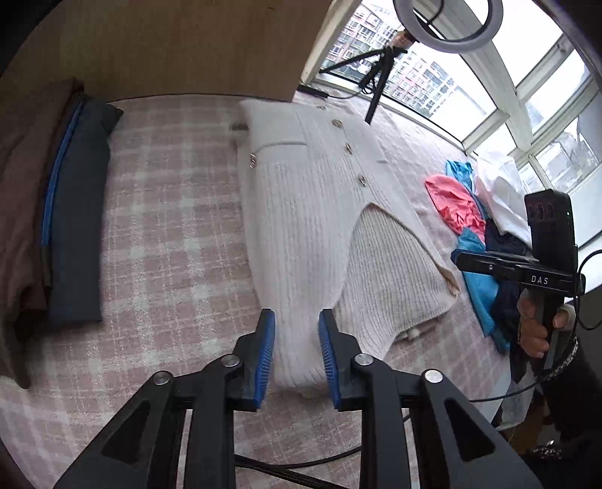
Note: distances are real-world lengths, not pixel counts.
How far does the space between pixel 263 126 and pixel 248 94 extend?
6.71 inches

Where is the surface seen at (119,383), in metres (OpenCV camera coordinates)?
(-0.131, 0.095, 0.111)

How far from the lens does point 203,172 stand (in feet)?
0.699

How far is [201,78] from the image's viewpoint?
236mm

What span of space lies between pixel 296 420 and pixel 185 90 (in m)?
0.411

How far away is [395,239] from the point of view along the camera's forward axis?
0.203 m

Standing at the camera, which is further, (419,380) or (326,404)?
(326,404)

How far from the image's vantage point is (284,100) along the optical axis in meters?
0.327

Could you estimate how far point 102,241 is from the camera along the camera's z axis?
5.67 inches

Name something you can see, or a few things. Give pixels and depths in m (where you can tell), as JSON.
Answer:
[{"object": "folded navy garment", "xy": [79, 226]}, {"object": "cream cardigan", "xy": [320, 226], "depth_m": 0.174}]

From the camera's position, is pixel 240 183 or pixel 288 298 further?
pixel 240 183

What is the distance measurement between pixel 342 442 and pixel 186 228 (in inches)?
9.25

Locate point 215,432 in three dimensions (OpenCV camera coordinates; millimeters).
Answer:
(-22, 48, 46)

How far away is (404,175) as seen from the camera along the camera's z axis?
1.281ft

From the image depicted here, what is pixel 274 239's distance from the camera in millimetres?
163

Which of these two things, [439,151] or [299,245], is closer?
[299,245]

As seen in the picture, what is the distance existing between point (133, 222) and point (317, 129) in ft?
0.662

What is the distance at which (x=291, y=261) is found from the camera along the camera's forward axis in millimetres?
159
